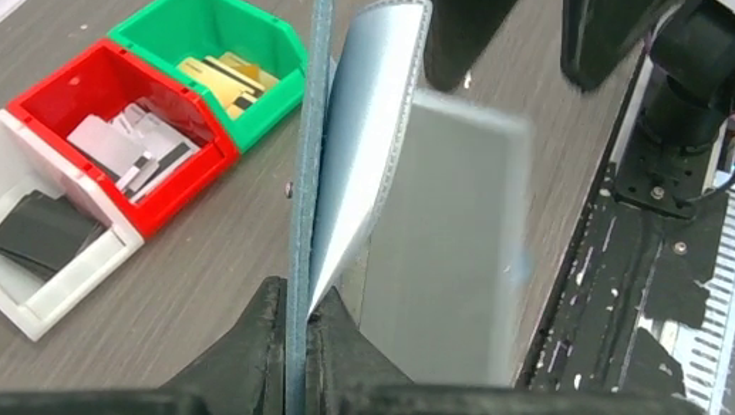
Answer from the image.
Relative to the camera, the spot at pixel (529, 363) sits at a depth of 491 mm.
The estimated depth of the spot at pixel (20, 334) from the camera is 488 mm.
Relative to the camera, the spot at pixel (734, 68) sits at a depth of 502 mm.
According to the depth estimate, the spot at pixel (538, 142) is 616 mm from the camera.
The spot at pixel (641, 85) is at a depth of 661 mm.
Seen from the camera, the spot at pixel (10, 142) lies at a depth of 534 mm.
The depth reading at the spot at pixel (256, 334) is 102 mm.
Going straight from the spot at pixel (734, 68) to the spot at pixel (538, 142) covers 169 mm.
